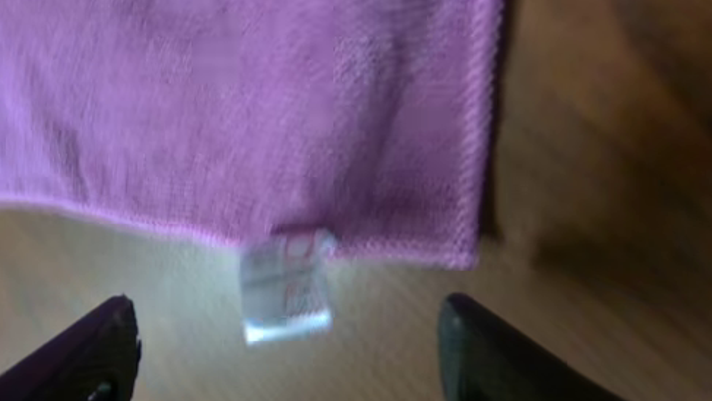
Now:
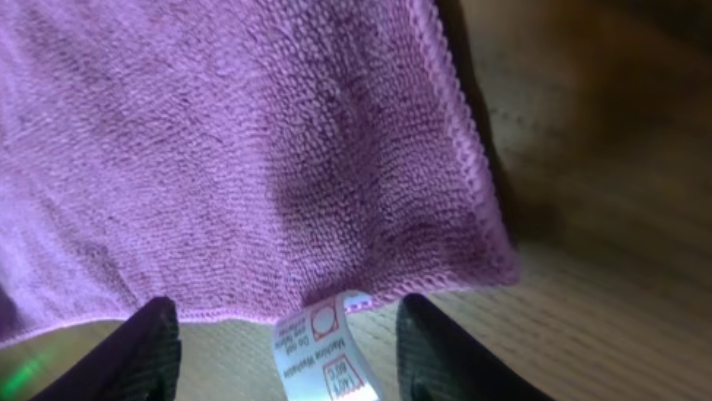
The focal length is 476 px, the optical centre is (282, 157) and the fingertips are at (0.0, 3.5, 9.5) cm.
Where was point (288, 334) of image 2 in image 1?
[259, 250]
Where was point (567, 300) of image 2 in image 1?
[506, 294]
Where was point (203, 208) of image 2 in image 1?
[198, 121]
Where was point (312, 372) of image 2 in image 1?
[274, 287]
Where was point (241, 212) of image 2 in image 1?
[238, 135]
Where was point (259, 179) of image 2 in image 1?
[269, 110]
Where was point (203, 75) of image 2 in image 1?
out of view
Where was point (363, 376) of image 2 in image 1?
[324, 302]
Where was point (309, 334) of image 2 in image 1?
[280, 255]
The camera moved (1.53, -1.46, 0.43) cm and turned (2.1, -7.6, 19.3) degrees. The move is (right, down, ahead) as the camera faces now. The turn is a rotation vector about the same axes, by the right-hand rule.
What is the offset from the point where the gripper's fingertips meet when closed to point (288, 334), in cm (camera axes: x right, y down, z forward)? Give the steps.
In image 1: (259, 250)
Lens distortion: small
With the camera's turn undone = (259, 250) rotated by (-2.1, 7.6, -19.3) degrees = (357, 260)
Shift in y = 260 - 334 = -74 px
Pixels from centre = 260 - 157 = 103 px
Depth = (focal length × move down - pixels from centre × move ahead) / shift = (476 × (-1.46) - 103 × 0.43) / (-74) = (-694.96 - 44.29) / (-74) = -739.25 / (-74) = 10.0 cm
Right of the camera = (x - centre x) × depth / focal length = (288 - 282) × 10.0 / 476 = 0.1 cm
Down from the camera = (y - centre y) × depth / focal length = (334 - 157) × 10.0 / 476 = 3.7 cm
Offset = (right, down, depth) - fingertips = (0.1, 3.7, 10.0) - (0.0, 3.5, 9.5) = (0.1, 0.2, 0.5) cm
If I closed now, would that point be between the fingertips? yes
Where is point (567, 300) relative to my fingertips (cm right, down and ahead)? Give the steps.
In image 1: (506, 294)
Lens distortion: small
With the camera's turn undone = (506, 294) rotated by (-2.1, 7.6, -19.3) degrees = (630, 224)
Shift in y = 224 - 300 = -76 px
Pixels from centre = 224 - 157 = 67 px
Depth = (focal length × move down - pixels from centre × move ahead) / shift = (476 × (-1.46) - 67 × 0.43) / (-76) = (-694.96 - 28.81) / (-76) = -723.77 / (-76) = 9.5 cm
Right of the camera = (x - centre x) × depth / focal length = (567 - 282) × 9.5 / 476 = 5.7 cm
Down from the camera = (y - centre y) × depth / focal length = (300 - 157) × 9.5 / 476 = 2.9 cm
Offset = (right, down, depth) - fingertips = (5.7, 2.9, 9.5) - (0.0, 3.5, 9.5) = (5.7, -0.6, 0.0) cm
If I closed now, would that point be between the fingertips? no
